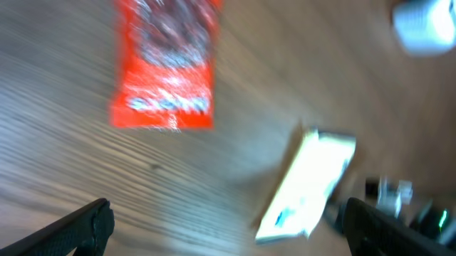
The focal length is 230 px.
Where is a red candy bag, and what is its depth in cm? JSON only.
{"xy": [168, 27], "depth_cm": 21.5}
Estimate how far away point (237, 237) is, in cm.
40.8
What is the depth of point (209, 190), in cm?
34.5
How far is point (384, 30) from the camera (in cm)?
36.7
